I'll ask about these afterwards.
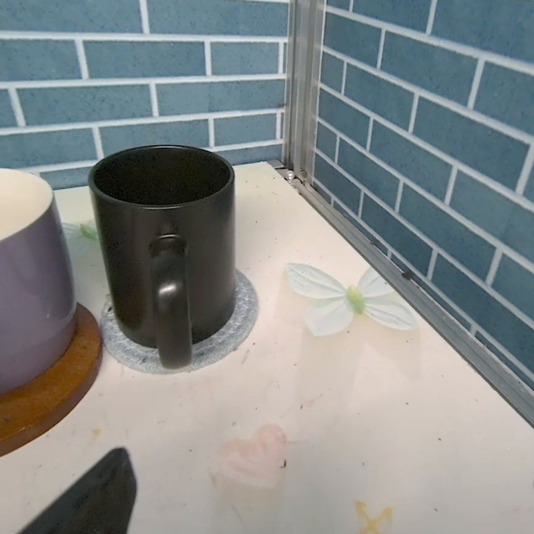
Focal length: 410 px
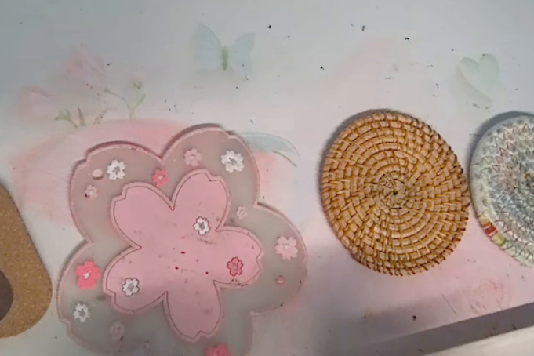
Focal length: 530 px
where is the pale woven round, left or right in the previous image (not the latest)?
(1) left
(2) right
1
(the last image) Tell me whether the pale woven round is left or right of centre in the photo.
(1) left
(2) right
2
